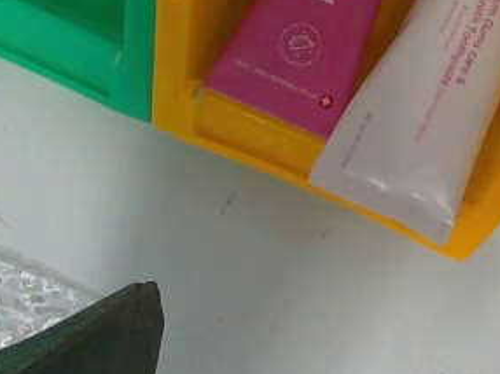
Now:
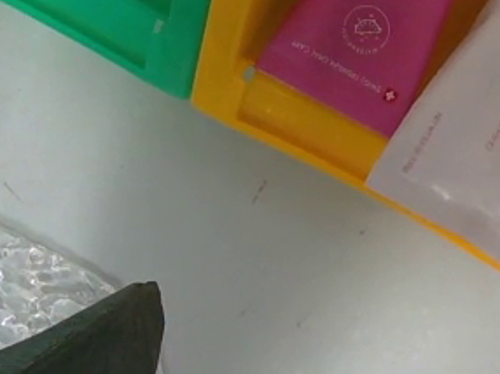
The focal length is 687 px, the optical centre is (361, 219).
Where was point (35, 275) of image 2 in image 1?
[28, 297]
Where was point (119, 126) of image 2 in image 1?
[96, 155]
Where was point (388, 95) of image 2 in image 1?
[325, 101]
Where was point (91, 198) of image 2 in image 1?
[75, 223]
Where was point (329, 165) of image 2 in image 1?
[280, 170]
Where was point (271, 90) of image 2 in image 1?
[220, 105]
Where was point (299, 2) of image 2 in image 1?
[239, 26]
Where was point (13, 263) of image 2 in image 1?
[7, 287]
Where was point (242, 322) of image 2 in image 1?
[220, 327]
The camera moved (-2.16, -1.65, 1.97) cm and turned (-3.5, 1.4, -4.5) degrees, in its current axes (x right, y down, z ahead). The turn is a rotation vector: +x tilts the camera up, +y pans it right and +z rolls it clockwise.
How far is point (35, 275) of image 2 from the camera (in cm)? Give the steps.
In image 1: (28, 297)
Lens distortion: small
Without the rotation = (28, 297) rotated by (3.5, -1.4, 4.5) degrees = (5, 228)
Parallax in y = 228 − 275 = -47 px
Pixels from centre = 228 − 219 = 9 px
Depth = (focal length × move down − pixels from centre × move ahead) / parallax = (687 × (-1.65) − 9 × 1.97) / (-47) = (-1133.55 − 17.73) / (-47) = -1151.28 / (-47) = 24.5 cm
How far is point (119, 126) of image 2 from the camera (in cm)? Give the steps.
In image 1: (96, 155)
Lens distortion: small
Without the rotation = (96, 155) rotated by (3.5, -1.4, 4.5) degrees = (82, 90)
Parallax in x = 82 − 119 = -37 px
Pixels from centre = 82 − 361 = -279 px
Depth = (focal length × move right − pixels from centre × move ahead) / parallax = (687 × (-2.16) − (-279) × 1.97) / (-37) = (-1483.92 − (-549.63)) / (-37) = -934.29 / (-37) = 25.3 cm
